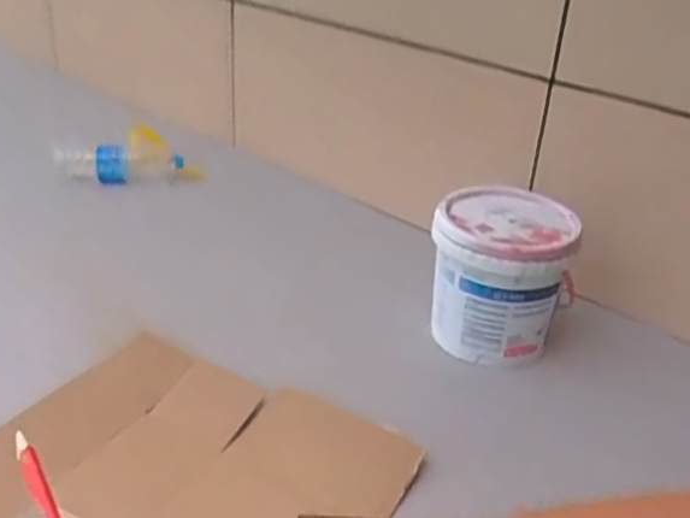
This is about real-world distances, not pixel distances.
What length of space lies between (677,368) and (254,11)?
1405 millimetres

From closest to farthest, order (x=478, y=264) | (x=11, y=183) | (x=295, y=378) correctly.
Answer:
(x=478, y=264)
(x=295, y=378)
(x=11, y=183)

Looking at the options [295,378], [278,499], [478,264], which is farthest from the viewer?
[295,378]

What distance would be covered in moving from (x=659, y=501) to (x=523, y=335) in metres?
1.00

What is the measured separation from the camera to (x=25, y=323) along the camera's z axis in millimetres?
1504

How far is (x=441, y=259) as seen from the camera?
1.34m

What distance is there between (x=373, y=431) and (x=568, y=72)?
0.76 meters

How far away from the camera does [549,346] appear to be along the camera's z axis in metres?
1.48

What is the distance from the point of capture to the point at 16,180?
2031 mm

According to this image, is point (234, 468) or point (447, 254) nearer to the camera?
point (234, 468)

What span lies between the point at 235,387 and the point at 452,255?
1.388 feet

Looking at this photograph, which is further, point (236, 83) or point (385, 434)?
point (236, 83)

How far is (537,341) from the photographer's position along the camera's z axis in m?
1.38

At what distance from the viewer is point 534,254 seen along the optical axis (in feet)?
4.14

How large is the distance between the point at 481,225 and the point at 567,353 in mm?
322

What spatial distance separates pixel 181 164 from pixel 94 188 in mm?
261

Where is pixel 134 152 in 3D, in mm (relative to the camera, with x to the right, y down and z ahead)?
(-586, -296, 2148)

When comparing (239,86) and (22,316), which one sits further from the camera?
(239,86)

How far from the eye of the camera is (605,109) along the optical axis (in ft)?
4.84

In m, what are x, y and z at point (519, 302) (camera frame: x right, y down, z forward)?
(0.300, 0.076, 1.320)

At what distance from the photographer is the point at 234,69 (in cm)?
217.9

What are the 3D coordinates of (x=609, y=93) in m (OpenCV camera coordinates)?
(0.494, -0.308, 1.431)

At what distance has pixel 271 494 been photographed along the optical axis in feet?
3.72
